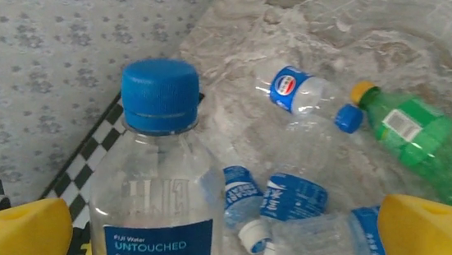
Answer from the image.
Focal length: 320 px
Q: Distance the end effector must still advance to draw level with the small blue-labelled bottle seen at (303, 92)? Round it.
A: Still 11 inches.
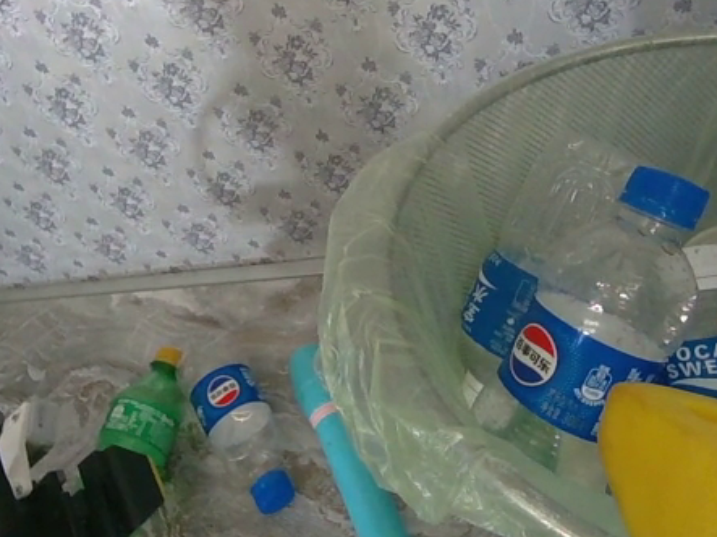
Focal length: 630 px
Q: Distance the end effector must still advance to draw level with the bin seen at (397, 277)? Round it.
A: Still 6 inches.
